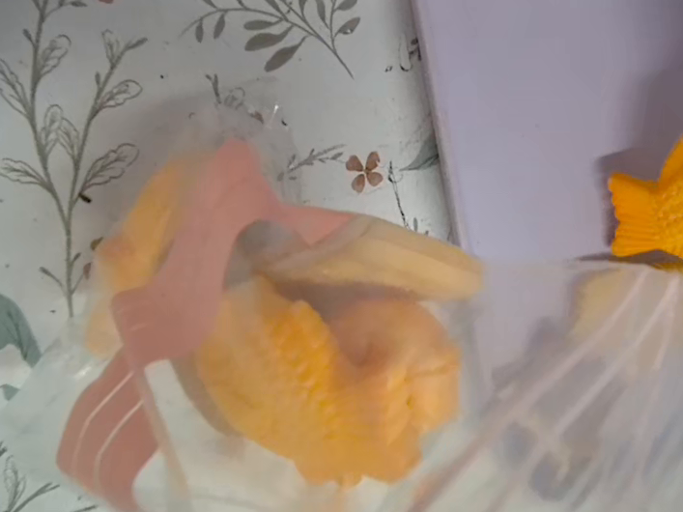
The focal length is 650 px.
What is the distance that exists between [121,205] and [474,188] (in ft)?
0.360

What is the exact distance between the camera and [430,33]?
200 millimetres

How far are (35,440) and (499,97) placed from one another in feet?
0.574

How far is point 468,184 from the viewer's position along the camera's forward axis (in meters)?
0.211

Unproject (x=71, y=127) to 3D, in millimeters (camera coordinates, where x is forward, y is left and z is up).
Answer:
(187, 76, 35)

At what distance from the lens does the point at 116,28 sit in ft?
0.605

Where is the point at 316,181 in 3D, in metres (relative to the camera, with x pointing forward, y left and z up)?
(0.203, 0.008, 0.022)

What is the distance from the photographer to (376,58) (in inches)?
7.87

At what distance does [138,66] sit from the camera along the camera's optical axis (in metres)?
0.188

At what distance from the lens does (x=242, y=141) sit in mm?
196

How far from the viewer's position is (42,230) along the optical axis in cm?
19.1

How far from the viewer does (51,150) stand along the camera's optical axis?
0.615 ft

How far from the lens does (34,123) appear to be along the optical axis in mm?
185

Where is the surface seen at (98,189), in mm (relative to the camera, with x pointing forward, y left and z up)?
(192, 70, 18)

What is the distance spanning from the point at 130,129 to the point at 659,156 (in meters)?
0.177

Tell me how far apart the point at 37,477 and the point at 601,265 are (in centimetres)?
19.6
